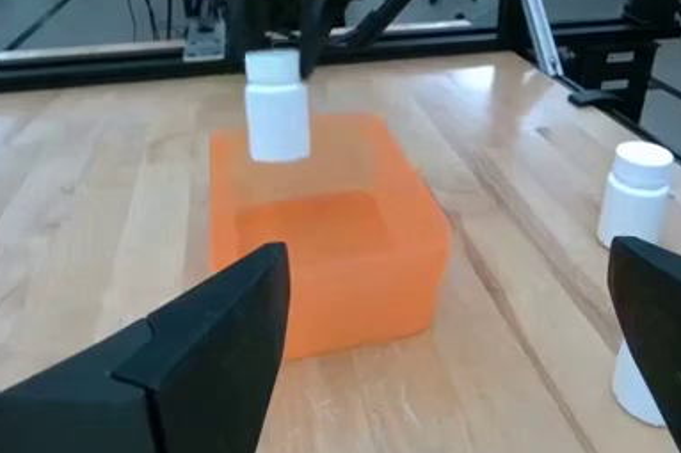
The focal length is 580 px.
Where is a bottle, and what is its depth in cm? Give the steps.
Location: (274, 87)
Edges: (274, 50), (280, 160)
Span in pixels = √((280 - 274)² + (160 - 50)²) = 110 px
Real span ≈ 7.2 cm
Depth = focal length · real span / span in pixels = 580 · 7.2 / 110 = 38.0 cm
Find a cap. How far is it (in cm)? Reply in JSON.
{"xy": [642, 166], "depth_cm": 33.2}
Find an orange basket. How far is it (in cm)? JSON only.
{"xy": [345, 205], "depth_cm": 44.7}
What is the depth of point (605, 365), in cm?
31.0
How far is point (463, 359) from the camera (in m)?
0.313
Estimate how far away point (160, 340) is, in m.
0.068
